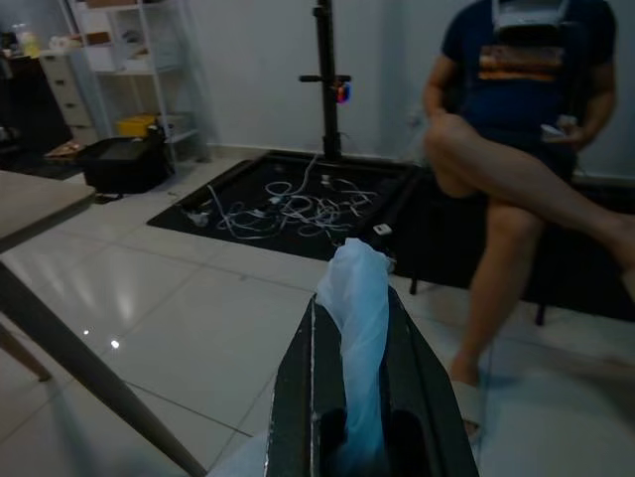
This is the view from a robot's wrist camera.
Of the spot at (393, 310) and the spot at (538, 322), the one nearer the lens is the spot at (393, 310).
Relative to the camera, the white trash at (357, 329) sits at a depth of 7.7 centimeters.
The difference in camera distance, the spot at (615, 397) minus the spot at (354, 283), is 87.4 centimeters.
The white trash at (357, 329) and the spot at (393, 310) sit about 1.0 centimeters from each other.
